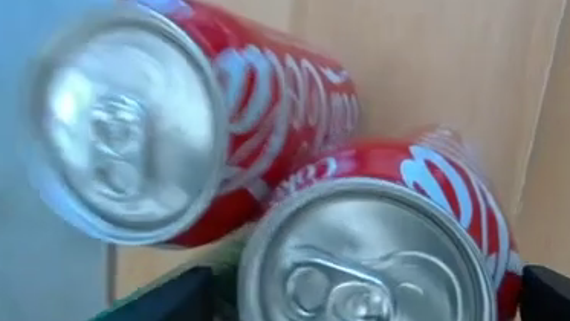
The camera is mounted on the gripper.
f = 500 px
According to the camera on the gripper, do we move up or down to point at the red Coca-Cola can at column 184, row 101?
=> Up.
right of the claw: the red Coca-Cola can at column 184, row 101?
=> No.
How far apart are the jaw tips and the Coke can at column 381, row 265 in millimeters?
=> Approx. 10 millimeters.
